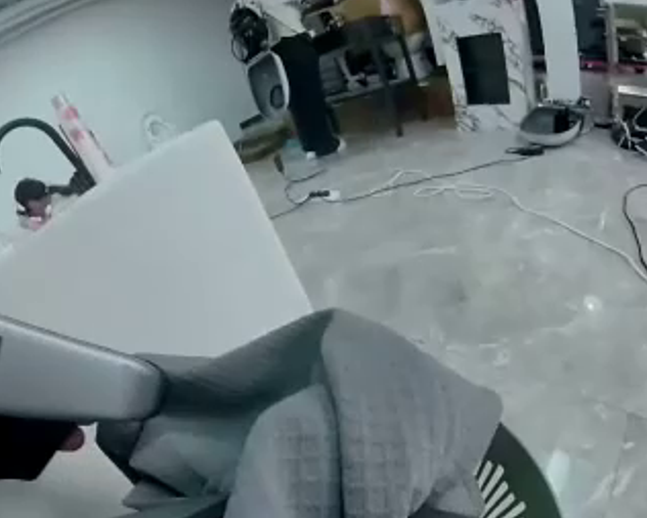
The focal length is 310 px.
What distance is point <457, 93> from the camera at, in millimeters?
Approx. 1842mm

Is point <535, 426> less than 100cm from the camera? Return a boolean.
True

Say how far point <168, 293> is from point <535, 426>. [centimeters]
Approx. 61.0cm

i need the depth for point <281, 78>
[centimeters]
Approx. 195.3cm

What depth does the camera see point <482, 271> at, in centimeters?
Approx. 81.9cm

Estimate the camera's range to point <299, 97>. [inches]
Approx. 83.8in

